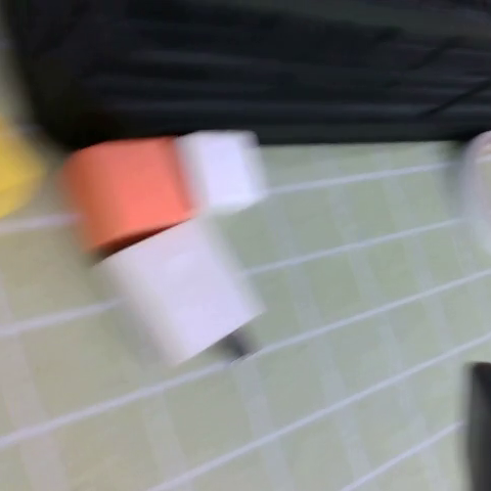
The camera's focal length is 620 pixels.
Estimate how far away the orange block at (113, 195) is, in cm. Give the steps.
Physical size ≈ 4.4 cm
Opposite edges: (76, 208), (179, 173)
Size in pixels = √((179 − 76)² + (208 − 173)²) = 109 px
Depth = focal length × physical size / size in pixels = 620 × 4.4 / 109 = 25.0 cm
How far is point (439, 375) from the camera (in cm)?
37.0
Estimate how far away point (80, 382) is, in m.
0.248
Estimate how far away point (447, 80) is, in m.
0.415
